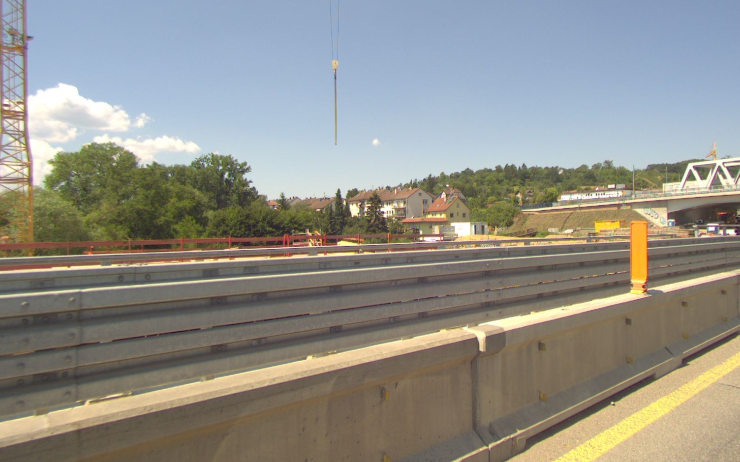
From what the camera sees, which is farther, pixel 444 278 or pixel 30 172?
pixel 30 172

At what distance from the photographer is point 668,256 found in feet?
26.7

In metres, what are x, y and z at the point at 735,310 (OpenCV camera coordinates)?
(5.04, 1.05, 6.67)

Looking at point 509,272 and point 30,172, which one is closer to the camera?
point 509,272

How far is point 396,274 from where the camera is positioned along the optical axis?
4.34m

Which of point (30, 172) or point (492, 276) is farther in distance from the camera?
point (30, 172)

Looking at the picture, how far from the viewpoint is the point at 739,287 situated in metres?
6.81

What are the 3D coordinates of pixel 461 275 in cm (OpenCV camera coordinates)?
(95, 44, 500)

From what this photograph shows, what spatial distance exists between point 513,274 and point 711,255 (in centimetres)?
634

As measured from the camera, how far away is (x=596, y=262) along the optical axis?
264 inches

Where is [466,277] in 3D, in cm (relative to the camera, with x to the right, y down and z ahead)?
(100, 46, 498)

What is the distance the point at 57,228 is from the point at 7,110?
27213mm

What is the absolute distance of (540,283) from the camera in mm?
5748

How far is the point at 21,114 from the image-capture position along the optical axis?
3438 centimetres

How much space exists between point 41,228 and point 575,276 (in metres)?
58.9

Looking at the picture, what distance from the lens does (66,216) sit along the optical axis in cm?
5709

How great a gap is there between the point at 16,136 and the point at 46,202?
70.8 feet

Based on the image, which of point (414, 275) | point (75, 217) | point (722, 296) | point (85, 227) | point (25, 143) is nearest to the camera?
point (414, 275)

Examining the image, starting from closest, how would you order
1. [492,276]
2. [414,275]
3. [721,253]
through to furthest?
[414,275], [492,276], [721,253]

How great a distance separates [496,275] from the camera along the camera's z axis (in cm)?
529

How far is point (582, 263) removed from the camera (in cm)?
646

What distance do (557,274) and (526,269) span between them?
1.83 feet

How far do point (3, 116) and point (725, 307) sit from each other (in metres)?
42.6
